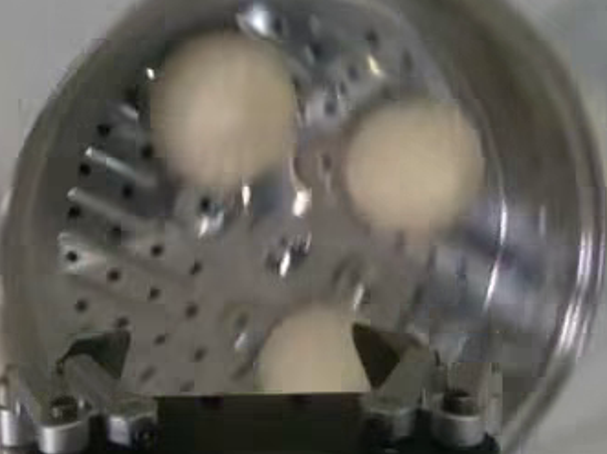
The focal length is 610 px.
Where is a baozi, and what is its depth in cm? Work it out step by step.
Location: (224, 108)
Edges: (222, 32), (222, 189)
Apparent size = 189 - 32 = 157 px
Actual size ≈ 7.7 cm
Distance = focal length × actual size / apparent size = 610 × 7.7 / 157 = 29.9 cm
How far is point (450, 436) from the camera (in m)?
0.15
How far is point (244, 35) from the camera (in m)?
0.29
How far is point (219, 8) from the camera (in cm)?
28.0
